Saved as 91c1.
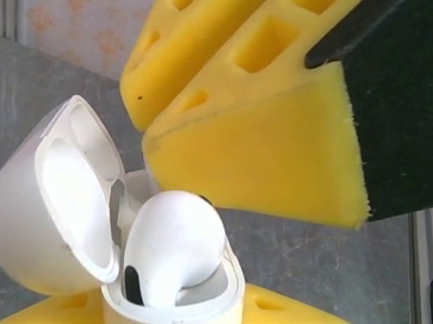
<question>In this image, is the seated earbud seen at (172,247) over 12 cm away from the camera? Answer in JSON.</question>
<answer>{"estimate": false}</answer>
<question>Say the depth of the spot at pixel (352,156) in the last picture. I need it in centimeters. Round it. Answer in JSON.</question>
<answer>{"estimate_cm": 8}</answer>
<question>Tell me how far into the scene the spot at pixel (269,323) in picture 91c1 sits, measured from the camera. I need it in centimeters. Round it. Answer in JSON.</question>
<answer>{"estimate_cm": 7}</answer>
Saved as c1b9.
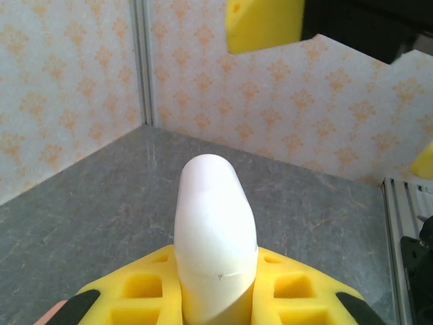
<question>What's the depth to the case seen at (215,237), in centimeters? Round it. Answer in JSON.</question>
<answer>{"estimate_cm": 6}</answer>
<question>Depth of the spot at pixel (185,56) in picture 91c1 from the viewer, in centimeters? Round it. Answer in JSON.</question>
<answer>{"estimate_cm": 10}</answer>
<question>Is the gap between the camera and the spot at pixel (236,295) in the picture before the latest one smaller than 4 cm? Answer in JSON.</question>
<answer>{"estimate": false}</answer>
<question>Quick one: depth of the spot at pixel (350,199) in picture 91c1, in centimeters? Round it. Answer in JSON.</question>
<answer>{"estimate_cm": 8}</answer>
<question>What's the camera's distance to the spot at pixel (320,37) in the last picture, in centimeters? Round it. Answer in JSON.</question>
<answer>{"estimate_cm": 59}</answer>
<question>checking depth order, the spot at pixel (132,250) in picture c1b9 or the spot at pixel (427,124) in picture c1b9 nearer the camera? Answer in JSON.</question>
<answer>{"estimate": "spot at pixel (132,250) in picture c1b9"}</answer>
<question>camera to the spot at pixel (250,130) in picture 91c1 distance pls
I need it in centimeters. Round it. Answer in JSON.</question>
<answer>{"estimate_cm": 8}</answer>
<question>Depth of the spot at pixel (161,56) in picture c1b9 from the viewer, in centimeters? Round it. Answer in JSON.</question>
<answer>{"estimate_cm": 79}</answer>
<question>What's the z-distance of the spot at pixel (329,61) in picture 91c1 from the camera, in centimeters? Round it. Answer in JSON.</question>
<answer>{"estimate_cm": 6}</answer>
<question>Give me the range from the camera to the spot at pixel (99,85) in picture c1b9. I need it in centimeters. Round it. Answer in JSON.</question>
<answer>{"estimate_cm": 70}</answer>
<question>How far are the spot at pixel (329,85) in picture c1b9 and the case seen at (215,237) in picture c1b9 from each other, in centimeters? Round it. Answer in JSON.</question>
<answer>{"estimate_cm": 66}</answer>
